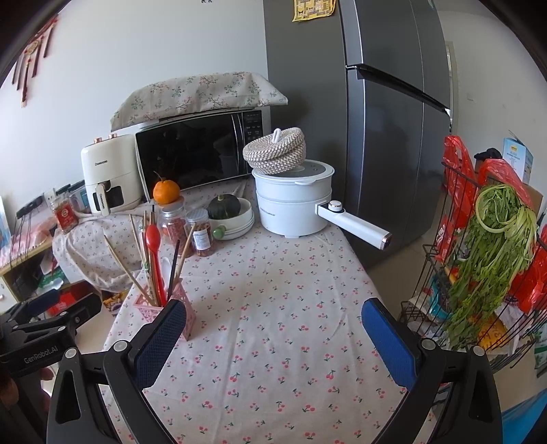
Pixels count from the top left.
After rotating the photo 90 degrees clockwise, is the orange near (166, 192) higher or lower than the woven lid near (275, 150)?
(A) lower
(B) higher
B
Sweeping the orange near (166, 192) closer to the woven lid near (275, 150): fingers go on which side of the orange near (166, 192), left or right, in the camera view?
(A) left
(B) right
A
